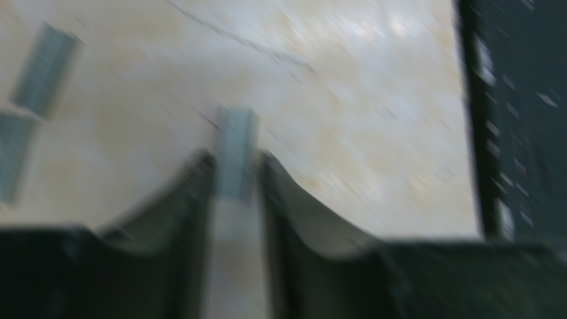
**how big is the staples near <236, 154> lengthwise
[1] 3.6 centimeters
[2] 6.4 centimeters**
[1]

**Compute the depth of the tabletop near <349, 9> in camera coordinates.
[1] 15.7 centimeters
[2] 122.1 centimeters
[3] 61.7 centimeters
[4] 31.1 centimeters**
[1]

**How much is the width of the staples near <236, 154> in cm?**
1.3 centimeters.

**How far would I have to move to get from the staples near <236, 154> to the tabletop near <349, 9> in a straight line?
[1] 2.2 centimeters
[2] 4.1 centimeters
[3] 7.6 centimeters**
[3]

